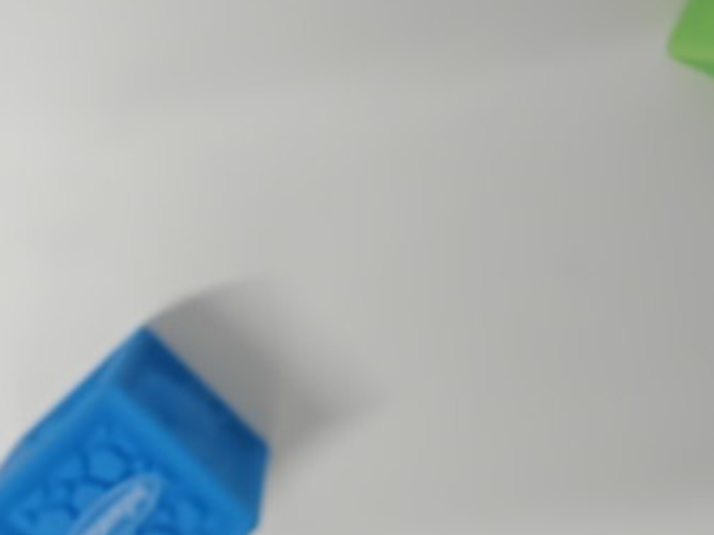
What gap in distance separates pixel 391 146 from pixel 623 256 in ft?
0.239

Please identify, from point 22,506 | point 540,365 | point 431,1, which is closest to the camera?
point 22,506

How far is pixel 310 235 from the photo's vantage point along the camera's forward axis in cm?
30.5

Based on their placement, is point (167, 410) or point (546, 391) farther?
point (546, 391)

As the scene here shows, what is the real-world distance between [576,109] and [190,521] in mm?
150

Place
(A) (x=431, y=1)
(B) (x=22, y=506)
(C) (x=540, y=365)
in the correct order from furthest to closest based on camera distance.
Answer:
(C) (x=540, y=365) → (A) (x=431, y=1) → (B) (x=22, y=506)

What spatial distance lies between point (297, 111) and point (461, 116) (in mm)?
45

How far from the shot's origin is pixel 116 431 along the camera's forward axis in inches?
10.38

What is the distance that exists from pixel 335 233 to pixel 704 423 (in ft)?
0.403

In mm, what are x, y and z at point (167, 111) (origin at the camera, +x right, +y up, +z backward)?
(-51, 42, -297)

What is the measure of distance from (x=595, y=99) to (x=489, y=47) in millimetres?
32

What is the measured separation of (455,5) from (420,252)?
66mm

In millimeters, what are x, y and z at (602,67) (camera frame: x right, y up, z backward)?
(66, 53, -296)

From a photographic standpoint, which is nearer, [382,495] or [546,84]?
[546,84]

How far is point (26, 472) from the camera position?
266 mm

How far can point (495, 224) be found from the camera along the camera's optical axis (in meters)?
0.305

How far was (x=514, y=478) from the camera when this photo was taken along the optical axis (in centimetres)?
32.1

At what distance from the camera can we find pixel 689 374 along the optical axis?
0.315 metres

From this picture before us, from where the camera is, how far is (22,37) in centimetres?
29.2

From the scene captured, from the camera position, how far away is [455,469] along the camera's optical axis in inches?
12.60

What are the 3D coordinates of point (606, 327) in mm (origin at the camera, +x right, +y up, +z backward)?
(72, -17, -311)

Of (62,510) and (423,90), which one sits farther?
(423,90)

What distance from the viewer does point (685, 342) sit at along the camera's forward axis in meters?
0.313
